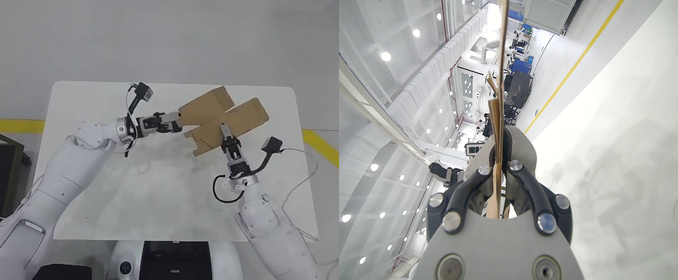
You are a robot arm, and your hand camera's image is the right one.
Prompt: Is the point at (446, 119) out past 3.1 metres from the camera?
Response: yes

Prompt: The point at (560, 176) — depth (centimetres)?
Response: about 34.0 centimetres

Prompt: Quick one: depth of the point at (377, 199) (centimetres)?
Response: about 368.6 centimetres

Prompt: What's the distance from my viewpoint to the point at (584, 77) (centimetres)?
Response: about 136.4 centimetres

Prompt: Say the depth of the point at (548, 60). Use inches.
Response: about 109.1 inches

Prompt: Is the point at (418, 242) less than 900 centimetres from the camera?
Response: yes

